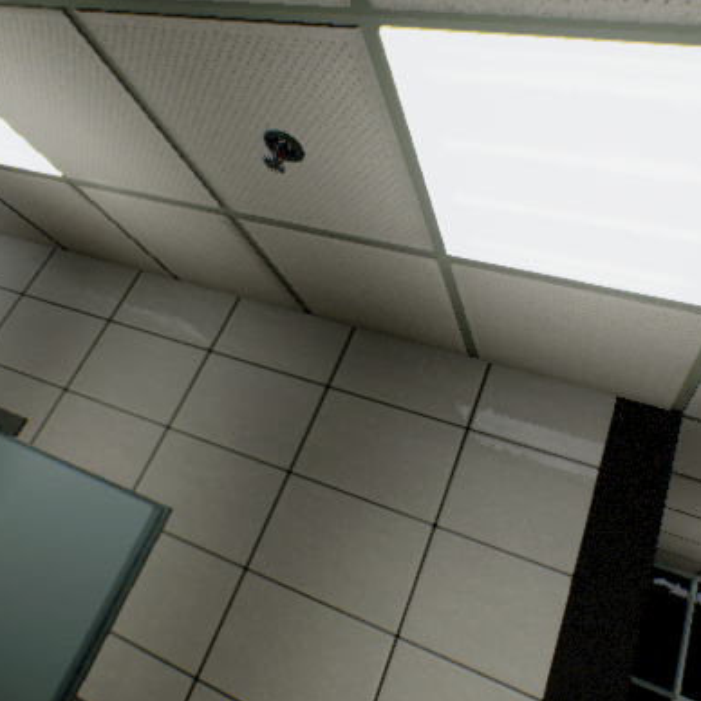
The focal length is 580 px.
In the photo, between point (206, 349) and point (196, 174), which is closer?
point (196, 174)

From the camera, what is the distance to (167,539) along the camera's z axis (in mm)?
3165

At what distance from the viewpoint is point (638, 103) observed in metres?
1.17

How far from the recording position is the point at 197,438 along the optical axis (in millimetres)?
3360

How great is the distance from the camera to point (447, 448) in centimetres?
287

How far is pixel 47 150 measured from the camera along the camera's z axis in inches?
110

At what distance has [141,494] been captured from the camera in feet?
10.9

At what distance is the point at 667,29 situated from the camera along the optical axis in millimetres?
1012

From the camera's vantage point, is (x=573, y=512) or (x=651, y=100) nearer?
(x=651, y=100)

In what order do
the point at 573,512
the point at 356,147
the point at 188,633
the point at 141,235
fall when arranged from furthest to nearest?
the point at 141,235, the point at 188,633, the point at 573,512, the point at 356,147

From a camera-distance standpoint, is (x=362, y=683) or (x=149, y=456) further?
(x=149, y=456)

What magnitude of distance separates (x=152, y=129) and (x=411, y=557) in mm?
2106

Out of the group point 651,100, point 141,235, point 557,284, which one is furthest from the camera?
point 141,235

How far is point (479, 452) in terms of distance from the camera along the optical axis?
2.81 meters

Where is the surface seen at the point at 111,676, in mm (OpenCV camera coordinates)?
(-1089, 1510, 2964)

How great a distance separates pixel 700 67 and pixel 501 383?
6.61ft

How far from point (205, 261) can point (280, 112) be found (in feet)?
5.46

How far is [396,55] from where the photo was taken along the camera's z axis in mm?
1357

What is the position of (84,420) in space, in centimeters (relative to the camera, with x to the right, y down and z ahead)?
(-154, 39, 366)

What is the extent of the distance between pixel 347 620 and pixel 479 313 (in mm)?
1504

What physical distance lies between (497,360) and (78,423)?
248 cm

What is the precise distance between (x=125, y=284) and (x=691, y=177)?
3578 millimetres

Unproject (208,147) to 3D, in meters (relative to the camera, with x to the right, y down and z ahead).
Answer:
(-0.50, -0.75, 2.15)
